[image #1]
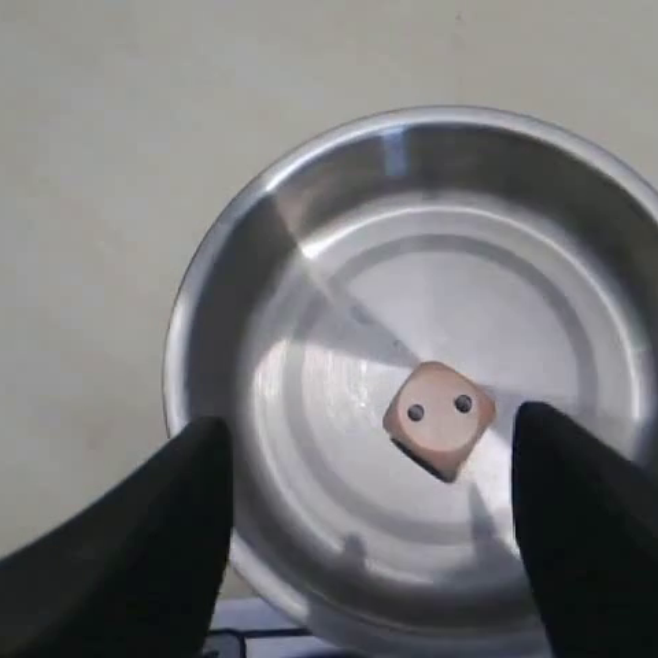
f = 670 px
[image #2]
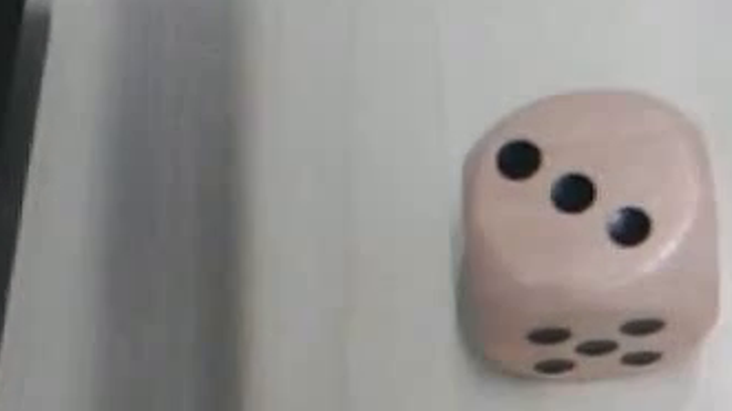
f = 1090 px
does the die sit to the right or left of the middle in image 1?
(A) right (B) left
(A) right
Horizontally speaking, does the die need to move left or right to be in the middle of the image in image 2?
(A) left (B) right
(A) left
